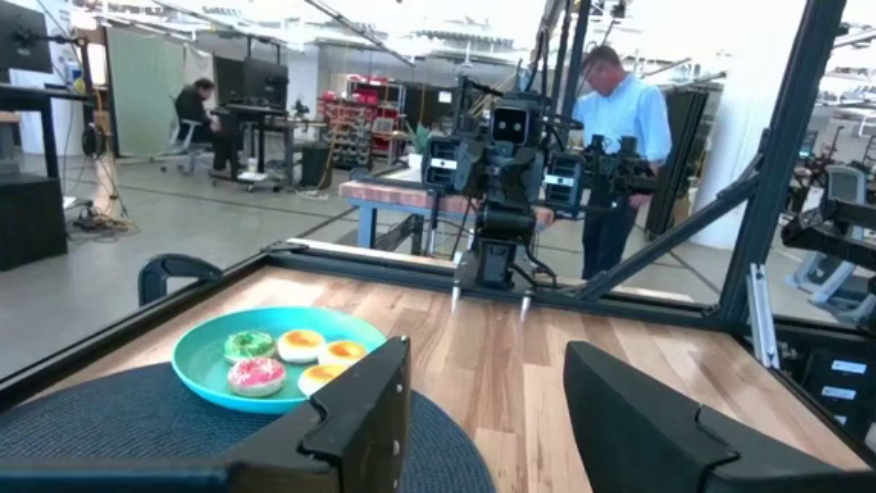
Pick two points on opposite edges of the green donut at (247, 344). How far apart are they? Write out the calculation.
Real size ~ 4.9 cm
Opposite edges: (223, 348), (274, 341)
Apparent size = sqrt((274 - 223)**2 + (348 - 341)**2) = 51 px
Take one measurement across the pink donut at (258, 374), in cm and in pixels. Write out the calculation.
Real size ~ 5.1 cm
Opposite edges: (228, 377), (286, 377)
Apparent size = 286 - 228 = 58 px
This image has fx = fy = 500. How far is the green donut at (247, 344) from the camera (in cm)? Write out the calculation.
Distance = focal length * real size / apparent size = 500 * 4.9 / 51 = 48.0 cm
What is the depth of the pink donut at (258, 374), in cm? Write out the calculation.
Distance = focal length * real size / apparent size = 500 * 5.1 / 58 = 44.0 cm
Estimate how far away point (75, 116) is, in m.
4.024
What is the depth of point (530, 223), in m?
0.745
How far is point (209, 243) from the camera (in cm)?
348.4
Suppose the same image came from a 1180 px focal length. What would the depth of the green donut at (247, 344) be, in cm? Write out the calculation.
Distance = focal length * real size / apparent size = 1180 * 4.9 / 51 = 113.4 cm
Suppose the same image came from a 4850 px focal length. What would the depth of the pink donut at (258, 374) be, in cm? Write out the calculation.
Distance = focal length * real size / apparent size = 4850 * 5.1 / 58 = 426.5 cm
